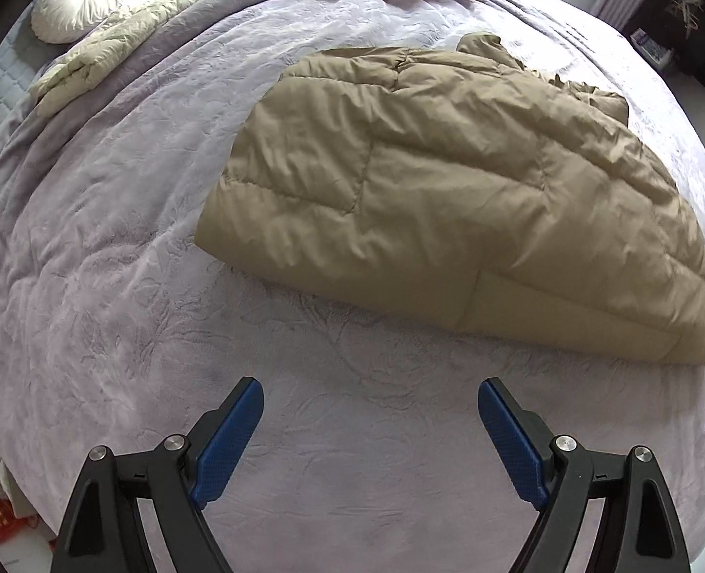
estimated depth of the tan quilted puffer jacket at <454, 199> = 0.164 m.
pixel <515, 435> distance to camera = 0.074 m.
more remote of pixel <539, 189> and pixel <338, 312> = Pixel <338, 312>.
